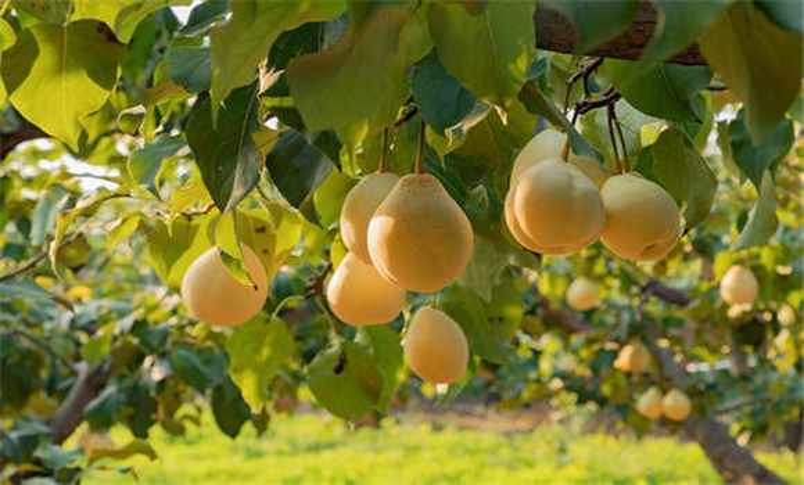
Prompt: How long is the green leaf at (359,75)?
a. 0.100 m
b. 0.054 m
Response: a. 0.100 m

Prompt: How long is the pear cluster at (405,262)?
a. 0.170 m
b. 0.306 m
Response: a. 0.170 m

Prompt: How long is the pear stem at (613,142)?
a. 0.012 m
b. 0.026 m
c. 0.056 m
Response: c. 0.056 m

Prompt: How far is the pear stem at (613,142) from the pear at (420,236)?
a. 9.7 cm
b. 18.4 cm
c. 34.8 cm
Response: b. 18.4 cm

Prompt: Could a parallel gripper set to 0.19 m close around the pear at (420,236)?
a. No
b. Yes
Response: b. Yes

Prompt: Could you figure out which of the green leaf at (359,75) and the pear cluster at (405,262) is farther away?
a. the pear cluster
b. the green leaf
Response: a. the pear cluster

